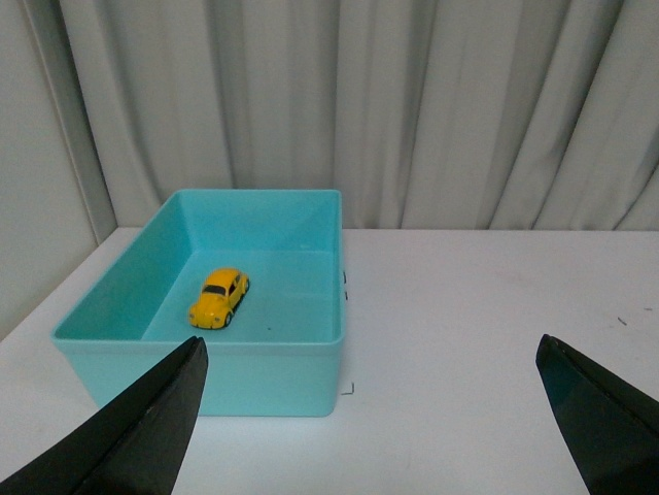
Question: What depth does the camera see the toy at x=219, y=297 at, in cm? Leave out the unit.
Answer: 47.4

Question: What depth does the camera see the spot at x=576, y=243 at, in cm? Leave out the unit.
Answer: 68.4

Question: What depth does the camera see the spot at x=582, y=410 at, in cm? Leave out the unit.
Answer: 8.5

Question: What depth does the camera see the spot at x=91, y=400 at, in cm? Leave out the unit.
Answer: 39.9

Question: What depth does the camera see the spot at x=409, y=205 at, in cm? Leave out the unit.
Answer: 64.4

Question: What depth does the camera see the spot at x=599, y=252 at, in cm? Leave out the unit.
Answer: 66.1

